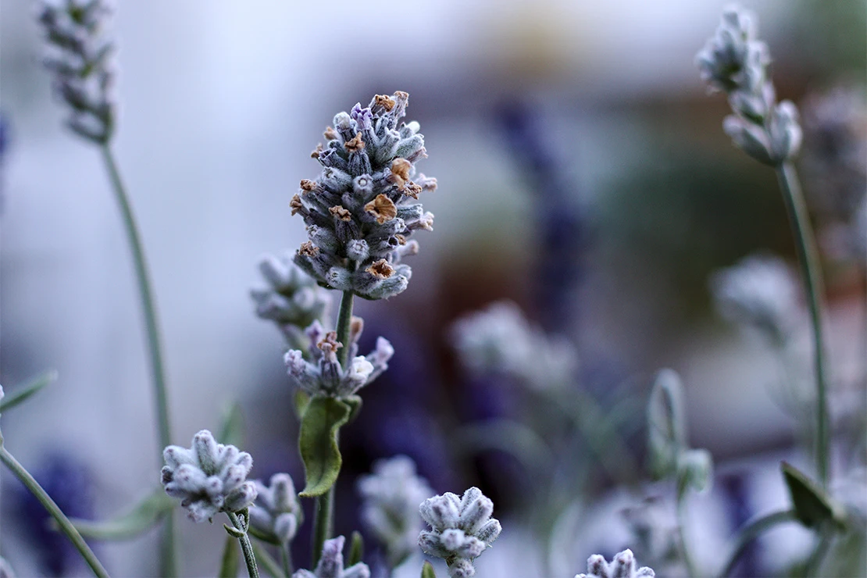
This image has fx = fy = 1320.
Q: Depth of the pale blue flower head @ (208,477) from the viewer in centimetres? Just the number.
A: 17.1
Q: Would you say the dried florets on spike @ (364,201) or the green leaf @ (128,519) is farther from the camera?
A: green leaf
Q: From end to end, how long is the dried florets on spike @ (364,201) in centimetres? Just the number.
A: 2.7
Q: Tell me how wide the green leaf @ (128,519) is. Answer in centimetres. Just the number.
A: 0.4
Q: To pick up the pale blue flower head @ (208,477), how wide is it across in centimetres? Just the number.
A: 1.3
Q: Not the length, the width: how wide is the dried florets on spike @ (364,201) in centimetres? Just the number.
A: 1.8
